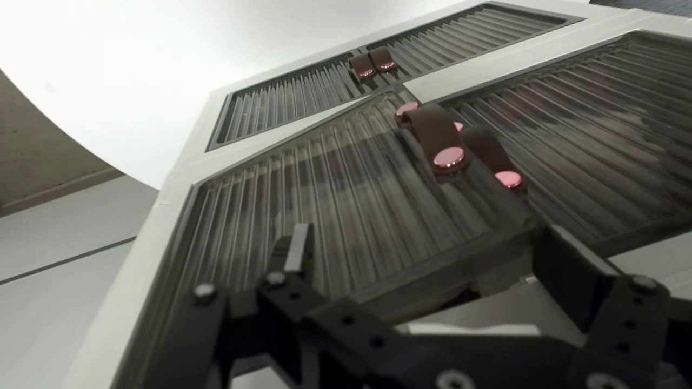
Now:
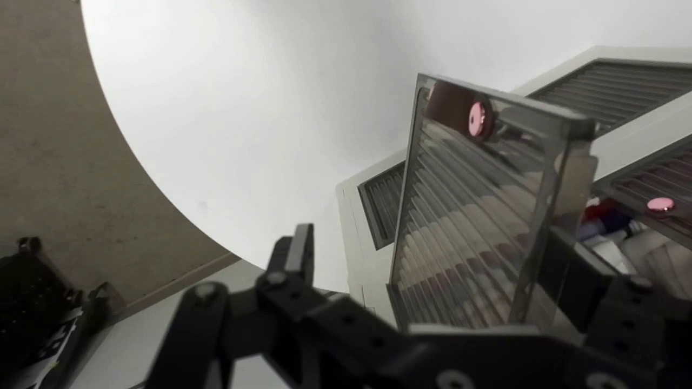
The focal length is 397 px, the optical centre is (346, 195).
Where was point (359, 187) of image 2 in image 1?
[228, 95]
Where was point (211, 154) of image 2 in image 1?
[56, 26]
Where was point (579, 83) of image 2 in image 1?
[464, 21]
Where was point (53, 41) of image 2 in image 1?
out of view
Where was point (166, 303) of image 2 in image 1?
[45, 207]
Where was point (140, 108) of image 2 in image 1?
out of view
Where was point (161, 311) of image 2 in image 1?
[37, 214]
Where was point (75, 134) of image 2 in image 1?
out of view
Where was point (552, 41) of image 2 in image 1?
out of view
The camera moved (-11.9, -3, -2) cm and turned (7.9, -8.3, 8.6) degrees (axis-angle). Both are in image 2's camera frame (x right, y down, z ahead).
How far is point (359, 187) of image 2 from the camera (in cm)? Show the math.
In image 1: (228, 95)
Lens distortion: small
Without the rotation = (228, 95) rotated by (-7.9, 8.3, -8.6) degrees = (281, 167)
Parallax in x = 281 - 359 = -78 px
Pixels from centre = 281 - 346 = -65 px
Depth = (focal length × move right - pixels from centre × move ahead) / parallax = (397 × (-11.9) - (-65) × (-2)) / (-78) = (-4724.3 - 130) / (-78) = -4854.3 / (-78) = 62.2 cm
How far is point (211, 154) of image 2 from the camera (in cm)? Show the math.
In image 1: (56, 26)
Lens distortion: small
Without the rotation = (56, 26) rotated by (-7.9, 8.3, -8.6) degrees = (130, 134)
Parallax in x = 130 - 211 = -81 px
Pixels from centre = 130 - 346 = -216 px
Depth = (focal length × move right - pixels from centre × move ahead) / parallax = (397 × (-11.9) - (-216) × (-2)) / (-81) = (-4724.3 - 432) / (-81) = -5156.3 / (-81) = 63.7 cm
